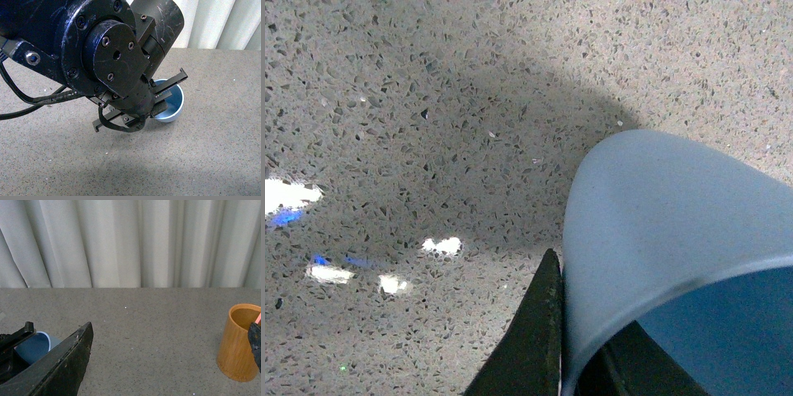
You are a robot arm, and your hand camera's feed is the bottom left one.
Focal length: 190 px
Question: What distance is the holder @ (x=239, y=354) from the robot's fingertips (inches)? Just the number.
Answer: 11.4

